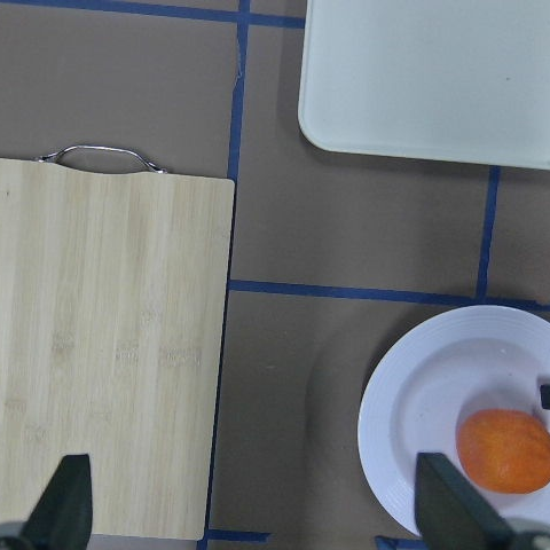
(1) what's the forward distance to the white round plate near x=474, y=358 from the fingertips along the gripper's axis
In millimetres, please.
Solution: approximately 321 mm
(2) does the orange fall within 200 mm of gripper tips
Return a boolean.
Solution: false
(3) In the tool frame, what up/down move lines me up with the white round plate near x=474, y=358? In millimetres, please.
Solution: down: 51 mm
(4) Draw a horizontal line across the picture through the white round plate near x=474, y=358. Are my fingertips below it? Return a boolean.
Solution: true
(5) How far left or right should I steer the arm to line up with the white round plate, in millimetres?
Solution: right: 233 mm
